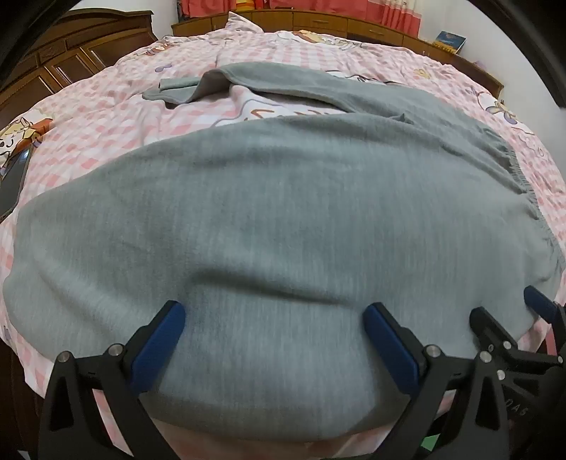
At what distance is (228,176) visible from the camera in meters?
0.11

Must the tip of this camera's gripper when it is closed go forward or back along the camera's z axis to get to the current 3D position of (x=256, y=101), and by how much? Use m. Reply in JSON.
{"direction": "forward", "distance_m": 0.026}

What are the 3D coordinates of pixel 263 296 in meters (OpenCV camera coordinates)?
(-0.005, 0.025, 0.098)

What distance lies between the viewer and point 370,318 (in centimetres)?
9.0

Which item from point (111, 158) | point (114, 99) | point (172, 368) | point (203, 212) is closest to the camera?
point (172, 368)

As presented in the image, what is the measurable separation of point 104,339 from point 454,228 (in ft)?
0.72

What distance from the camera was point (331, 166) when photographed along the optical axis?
11.2 cm

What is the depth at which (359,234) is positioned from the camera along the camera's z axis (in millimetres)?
104

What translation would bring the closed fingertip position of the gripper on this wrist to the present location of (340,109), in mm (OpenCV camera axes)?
(63, -157, 38)

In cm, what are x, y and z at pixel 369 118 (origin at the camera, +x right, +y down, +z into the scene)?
(6.8, -8.7, 12.4)

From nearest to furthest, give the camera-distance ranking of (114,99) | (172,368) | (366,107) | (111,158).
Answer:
(172,368), (111,158), (366,107), (114,99)

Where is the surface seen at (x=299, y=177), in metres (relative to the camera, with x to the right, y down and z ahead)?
(0.013, -0.033, 0.110)

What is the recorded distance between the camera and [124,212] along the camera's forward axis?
108 millimetres

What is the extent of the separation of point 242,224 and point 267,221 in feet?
0.04

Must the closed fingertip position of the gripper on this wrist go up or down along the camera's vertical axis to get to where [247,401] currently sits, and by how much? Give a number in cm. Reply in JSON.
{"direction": "down", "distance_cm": 3.5}

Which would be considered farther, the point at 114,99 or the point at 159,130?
the point at 114,99

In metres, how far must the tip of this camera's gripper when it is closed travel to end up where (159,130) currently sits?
0.17

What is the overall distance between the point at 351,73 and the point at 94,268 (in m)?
0.47

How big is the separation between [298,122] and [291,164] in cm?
3.3

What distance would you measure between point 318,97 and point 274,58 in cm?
28.9

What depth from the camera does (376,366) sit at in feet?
0.27

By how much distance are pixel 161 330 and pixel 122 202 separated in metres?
0.08

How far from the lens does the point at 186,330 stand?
0.09 m

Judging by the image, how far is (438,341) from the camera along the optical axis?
8.6 centimetres

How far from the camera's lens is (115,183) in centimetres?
11.1

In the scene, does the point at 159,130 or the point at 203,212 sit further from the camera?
the point at 159,130

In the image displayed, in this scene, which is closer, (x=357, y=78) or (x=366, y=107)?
(x=366, y=107)
